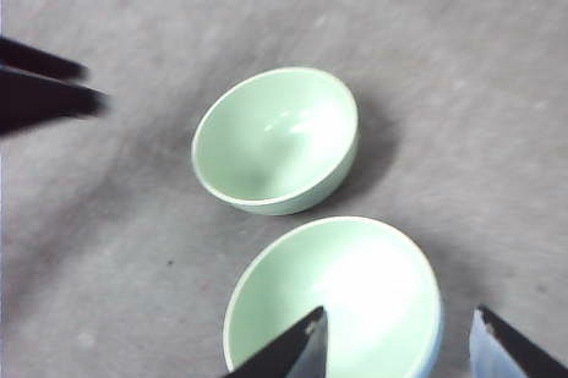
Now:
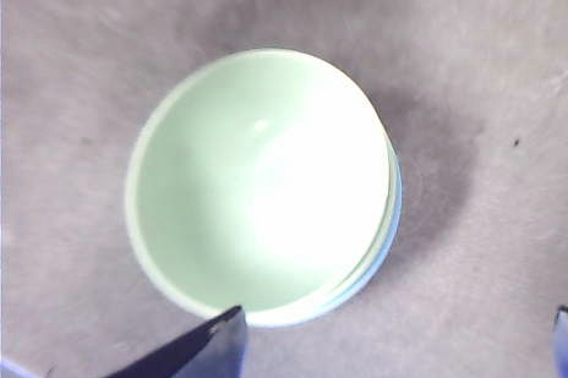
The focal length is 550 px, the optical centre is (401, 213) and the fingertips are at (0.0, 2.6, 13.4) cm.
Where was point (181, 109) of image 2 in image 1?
[273, 255]
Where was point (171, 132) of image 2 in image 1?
[264, 271]
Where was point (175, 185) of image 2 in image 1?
[261, 309]
